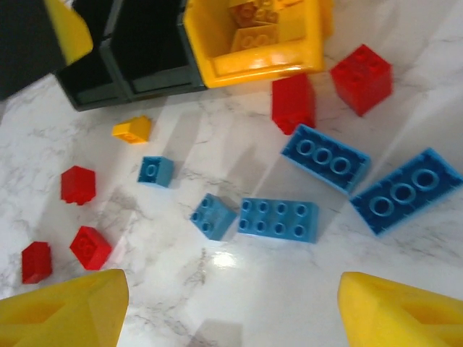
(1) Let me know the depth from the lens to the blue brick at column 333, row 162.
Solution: Around 21.7 centimeters
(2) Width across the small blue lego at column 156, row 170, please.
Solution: Around 3.6 centimeters
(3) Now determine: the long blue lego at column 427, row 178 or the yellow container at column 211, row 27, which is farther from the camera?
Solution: The yellow container
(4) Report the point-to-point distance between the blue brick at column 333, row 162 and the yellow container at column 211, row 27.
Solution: Around 18.3 centimeters
